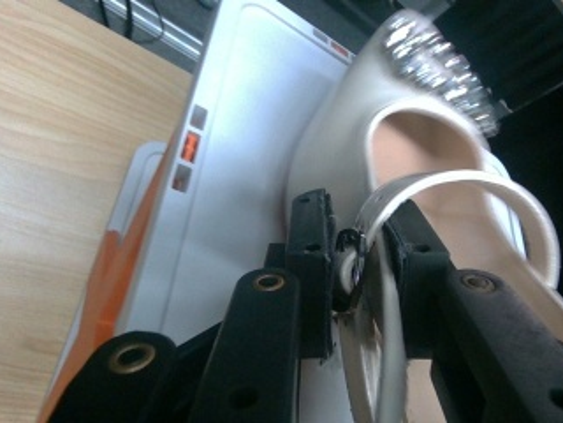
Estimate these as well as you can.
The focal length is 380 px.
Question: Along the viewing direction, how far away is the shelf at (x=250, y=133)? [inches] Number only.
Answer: 6.4

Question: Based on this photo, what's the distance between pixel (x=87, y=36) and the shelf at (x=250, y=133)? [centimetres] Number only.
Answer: 24.6

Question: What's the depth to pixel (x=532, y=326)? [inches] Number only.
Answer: 2.3

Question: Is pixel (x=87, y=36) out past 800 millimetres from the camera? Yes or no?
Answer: no

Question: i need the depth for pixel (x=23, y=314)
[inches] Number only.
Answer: 9.5

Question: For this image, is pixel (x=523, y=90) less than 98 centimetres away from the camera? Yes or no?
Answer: no

